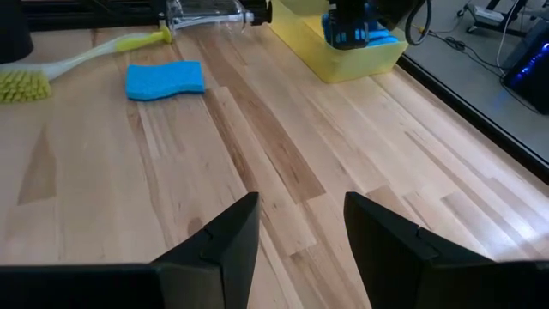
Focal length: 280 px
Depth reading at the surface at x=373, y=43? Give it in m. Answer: 0.482 metres
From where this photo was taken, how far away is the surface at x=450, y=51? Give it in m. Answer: 2.724 metres
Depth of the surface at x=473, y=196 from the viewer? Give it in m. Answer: 0.363 metres
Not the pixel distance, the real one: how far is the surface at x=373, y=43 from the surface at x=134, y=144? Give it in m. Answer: 0.412 metres
